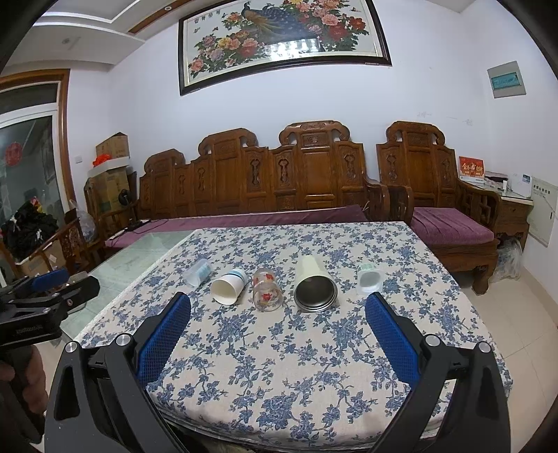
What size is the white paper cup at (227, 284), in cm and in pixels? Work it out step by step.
Physical size ≈ 9.8 cm
Edges: (217, 302), (237, 268)
Size in the image = √((237 − 217)² + (302 − 268)²) = 39 px
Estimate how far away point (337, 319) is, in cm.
40.5
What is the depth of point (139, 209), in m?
1.92
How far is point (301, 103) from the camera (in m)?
1.40
